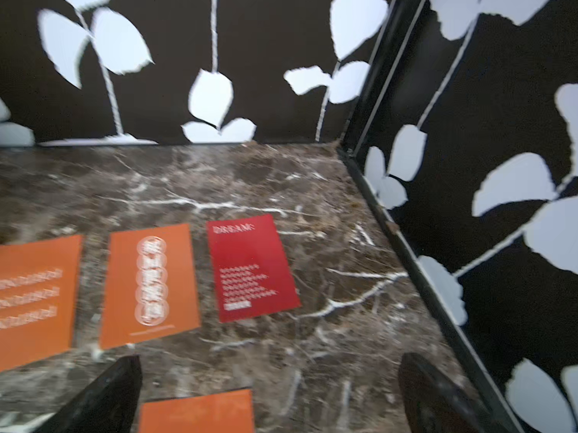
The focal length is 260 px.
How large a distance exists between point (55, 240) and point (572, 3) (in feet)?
2.006

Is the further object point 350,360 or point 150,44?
point 150,44

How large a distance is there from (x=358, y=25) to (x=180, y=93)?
308 millimetres

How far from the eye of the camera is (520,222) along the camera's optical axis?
33.2 centimetres

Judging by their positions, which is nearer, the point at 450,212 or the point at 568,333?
the point at 568,333

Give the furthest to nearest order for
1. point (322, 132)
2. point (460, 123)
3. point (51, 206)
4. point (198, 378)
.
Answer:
point (322, 132), point (460, 123), point (51, 206), point (198, 378)

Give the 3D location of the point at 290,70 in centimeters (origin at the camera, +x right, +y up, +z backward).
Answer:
(0.1, 23.4, -45.0)

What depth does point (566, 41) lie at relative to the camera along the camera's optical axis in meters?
0.289

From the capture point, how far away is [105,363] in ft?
0.772

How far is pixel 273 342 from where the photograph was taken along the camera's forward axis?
28.6cm

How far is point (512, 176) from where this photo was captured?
1.108ft

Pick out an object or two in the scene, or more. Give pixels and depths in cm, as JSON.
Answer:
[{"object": "back red card", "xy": [251, 266], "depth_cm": 33.8}]

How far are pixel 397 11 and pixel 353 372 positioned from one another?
492 millimetres

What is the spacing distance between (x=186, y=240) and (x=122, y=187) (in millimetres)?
139

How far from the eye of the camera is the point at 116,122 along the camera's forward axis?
1.384ft

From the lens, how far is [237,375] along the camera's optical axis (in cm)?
25.8

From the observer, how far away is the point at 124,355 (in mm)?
243

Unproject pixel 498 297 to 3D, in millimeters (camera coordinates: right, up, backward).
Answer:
(266, -97, -357)
